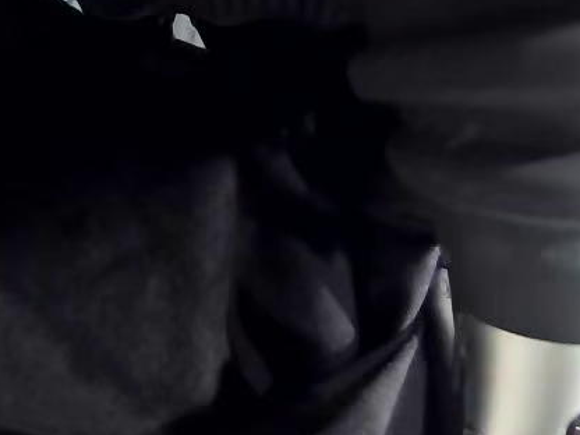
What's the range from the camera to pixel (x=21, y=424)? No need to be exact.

Maybe 8 centimeters.

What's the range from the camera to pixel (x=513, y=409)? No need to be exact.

Maybe 8 centimeters.

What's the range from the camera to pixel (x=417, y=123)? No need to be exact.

Maybe 7 centimeters.

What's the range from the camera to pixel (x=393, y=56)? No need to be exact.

Maybe 6 centimeters.

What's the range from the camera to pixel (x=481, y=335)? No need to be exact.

Maybe 8 centimeters.

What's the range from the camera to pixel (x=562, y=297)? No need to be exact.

Maybe 7 centimeters.

